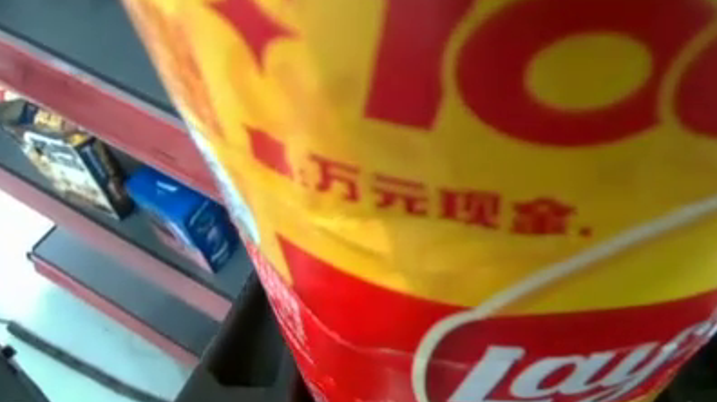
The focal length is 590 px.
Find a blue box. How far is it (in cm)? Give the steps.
Location: (189, 218)
Opposite edges: (127, 180), (232, 250)
Size in the image = sqrt((232 - 127)**2 + (250 - 180)**2) = 126 px
Actual size ~ 14.9 cm
Depth = focal length * actual size / size in the image = 590 * 14.9 / 126 = 69.8 cm
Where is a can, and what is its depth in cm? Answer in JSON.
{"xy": [535, 102], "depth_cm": 3.9}
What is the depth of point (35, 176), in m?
0.845
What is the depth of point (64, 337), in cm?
128.4
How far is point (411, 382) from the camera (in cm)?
6.7
